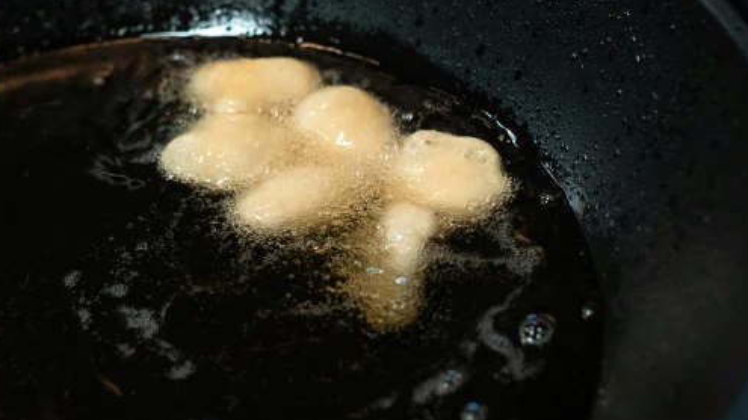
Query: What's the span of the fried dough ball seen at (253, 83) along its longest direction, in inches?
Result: 1.6
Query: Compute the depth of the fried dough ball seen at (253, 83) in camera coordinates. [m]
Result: 0.524
